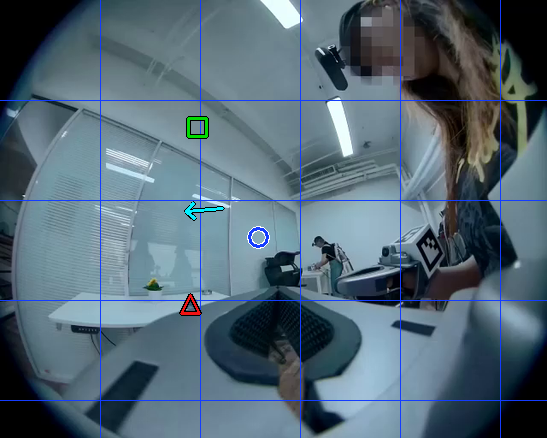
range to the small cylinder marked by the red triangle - 66 cm
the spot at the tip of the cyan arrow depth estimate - 124 cm
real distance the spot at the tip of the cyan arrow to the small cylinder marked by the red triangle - 96 cm
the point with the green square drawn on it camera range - 151 cm
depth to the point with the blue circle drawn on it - 215 cm
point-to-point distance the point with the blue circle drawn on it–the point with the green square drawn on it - 201 cm
